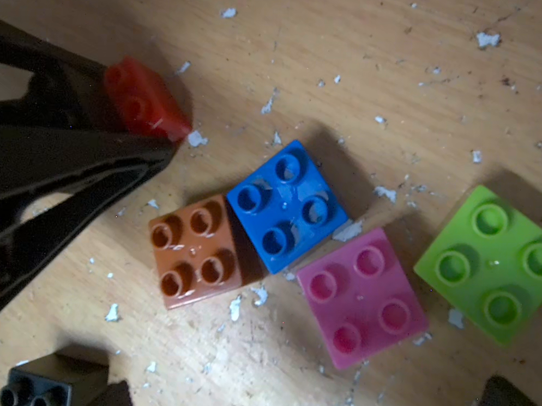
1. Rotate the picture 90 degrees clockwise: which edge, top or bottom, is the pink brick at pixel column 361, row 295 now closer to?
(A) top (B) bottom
(B)
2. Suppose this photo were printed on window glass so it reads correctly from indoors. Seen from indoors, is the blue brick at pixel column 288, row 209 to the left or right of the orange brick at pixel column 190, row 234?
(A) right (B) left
(A)
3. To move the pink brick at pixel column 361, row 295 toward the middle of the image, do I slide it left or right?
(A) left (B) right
(A)
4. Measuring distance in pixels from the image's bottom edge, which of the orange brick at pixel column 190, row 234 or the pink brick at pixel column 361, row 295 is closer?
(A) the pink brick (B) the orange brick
(A)
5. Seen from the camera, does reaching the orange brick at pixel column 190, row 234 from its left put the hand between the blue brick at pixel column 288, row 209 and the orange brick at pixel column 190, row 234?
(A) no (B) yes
(A)
